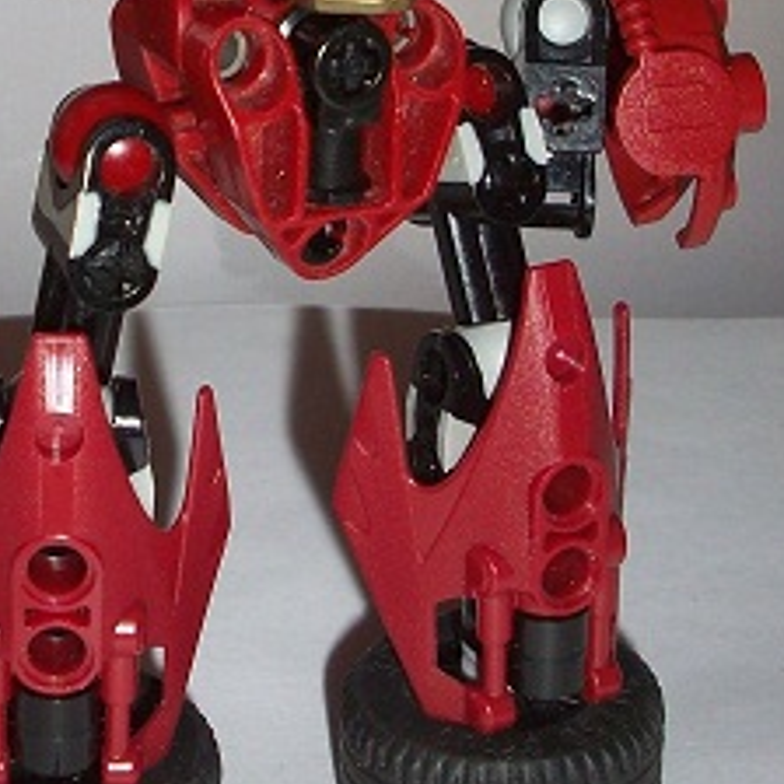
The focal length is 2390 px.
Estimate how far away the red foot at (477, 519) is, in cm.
21.9
